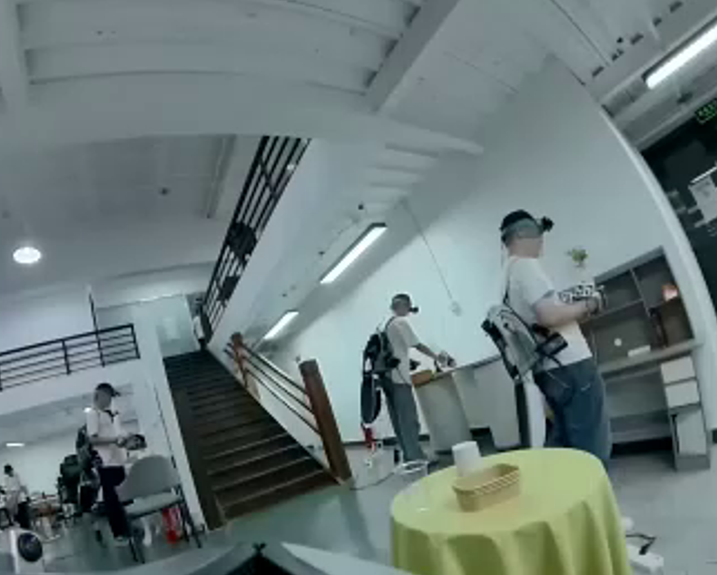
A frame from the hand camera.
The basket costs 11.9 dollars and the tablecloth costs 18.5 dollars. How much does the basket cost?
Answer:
11.9 dollars
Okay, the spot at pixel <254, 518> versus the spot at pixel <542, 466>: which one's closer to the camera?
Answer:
The spot at pixel <542, 466>
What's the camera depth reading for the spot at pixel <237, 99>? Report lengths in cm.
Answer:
~162 centimetres
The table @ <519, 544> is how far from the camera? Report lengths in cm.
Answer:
~53 centimetres
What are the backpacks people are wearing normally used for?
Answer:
They are used for carrying things on your back.
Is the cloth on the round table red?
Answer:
No, it's yellow-green
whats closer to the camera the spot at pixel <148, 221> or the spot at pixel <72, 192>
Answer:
The spot at pixel <72, 192>
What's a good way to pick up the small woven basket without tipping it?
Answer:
Grip both sides and keep it level
